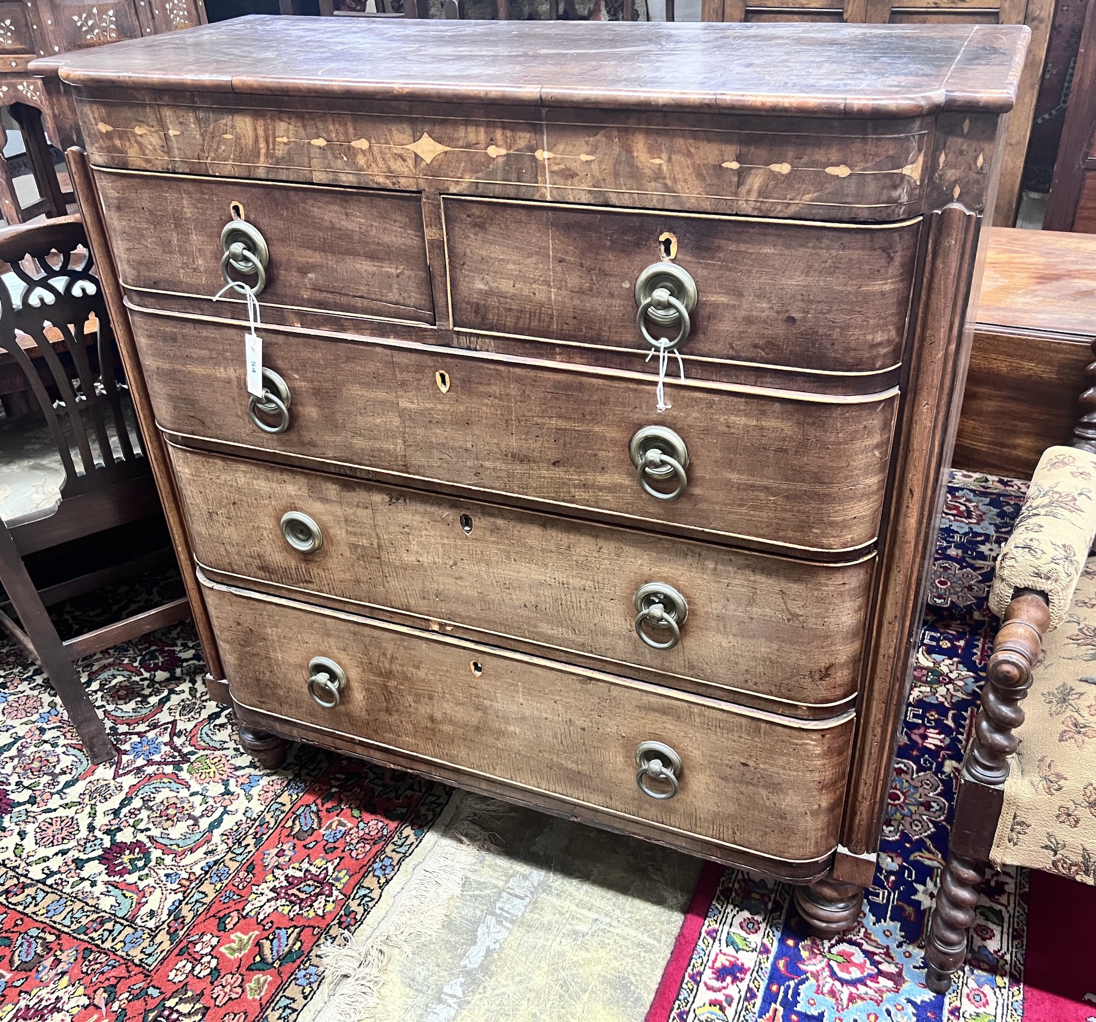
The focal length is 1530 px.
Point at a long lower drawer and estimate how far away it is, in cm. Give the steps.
Position in the image: (541, 431)
Opposite edges: (147, 370), (881, 486)
Size in pixels = √((881 − 147)² + (486 − 370)²) = 743 px
Actual size ≈ 98.9 cm
Distance from the camera = focal length × actual size / size in pixels = 1530 × 98.9 / 743 = 203.7 cm
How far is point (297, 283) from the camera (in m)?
2.08
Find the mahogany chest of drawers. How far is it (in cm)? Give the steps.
Position in the image: (560, 394)
Opposite edges: (69, 56), (905, 647)
Size in pixels = √((905 − 69)² + (647 − 56)²) = 1024 px
Actual size ≈ 136.4 cm
Distance from the camera = focal length × actual size / size in pixels = 1530 × 136.4 / 1024 = 203.8 cm
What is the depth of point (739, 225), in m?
1.81
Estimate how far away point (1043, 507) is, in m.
2.19
